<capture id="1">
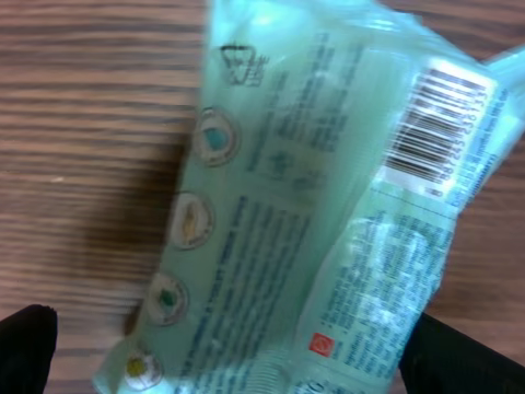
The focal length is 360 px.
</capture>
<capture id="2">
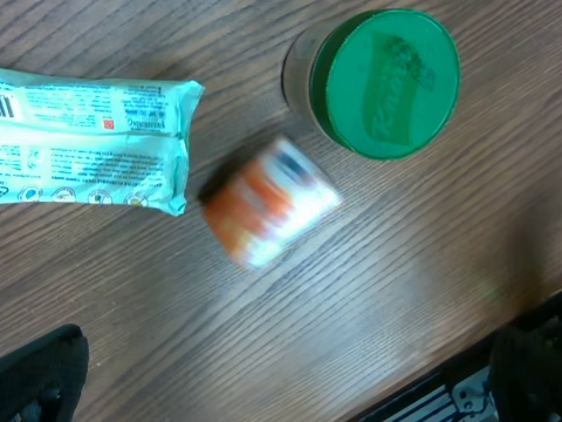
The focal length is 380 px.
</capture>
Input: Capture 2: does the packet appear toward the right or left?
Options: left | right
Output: left
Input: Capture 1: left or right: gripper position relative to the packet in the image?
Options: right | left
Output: left
